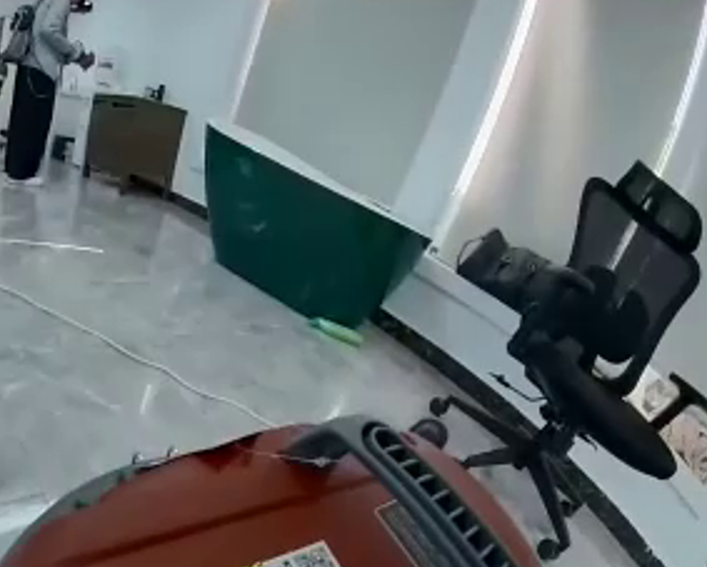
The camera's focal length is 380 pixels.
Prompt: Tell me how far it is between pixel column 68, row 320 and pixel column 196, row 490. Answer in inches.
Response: 39.1in.

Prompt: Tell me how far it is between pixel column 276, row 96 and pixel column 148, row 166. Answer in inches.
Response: 45.3in.

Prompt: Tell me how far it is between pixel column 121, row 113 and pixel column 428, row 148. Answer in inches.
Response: 89.1in.

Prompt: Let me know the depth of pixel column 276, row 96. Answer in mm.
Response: 2746mm.

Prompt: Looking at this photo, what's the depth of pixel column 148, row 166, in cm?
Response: 289.5cm.

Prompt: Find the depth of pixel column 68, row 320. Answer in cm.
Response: 83.4cm.

